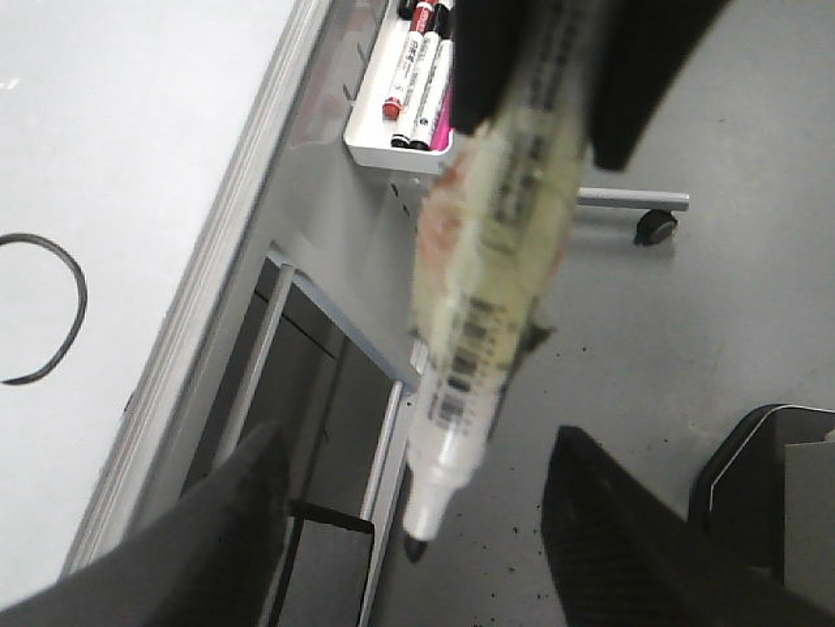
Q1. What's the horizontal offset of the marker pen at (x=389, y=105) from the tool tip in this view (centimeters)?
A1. Left 1.6 cm

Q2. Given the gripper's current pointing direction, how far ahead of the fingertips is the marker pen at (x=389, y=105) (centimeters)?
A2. 41.9 cm

